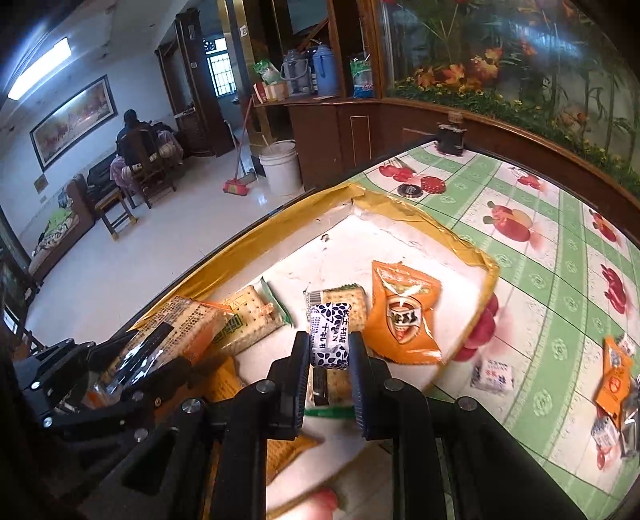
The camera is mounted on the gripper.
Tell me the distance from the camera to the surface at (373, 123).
Roughly 45.8 inches.
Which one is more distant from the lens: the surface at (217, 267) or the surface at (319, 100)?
The surface at (319, 100).
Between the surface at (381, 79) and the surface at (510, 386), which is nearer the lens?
The surface at (510, 386).
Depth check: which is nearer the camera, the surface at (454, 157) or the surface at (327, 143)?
The surface at (454, 157).
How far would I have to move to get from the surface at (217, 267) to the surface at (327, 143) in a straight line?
Roughly 54.2 inches.
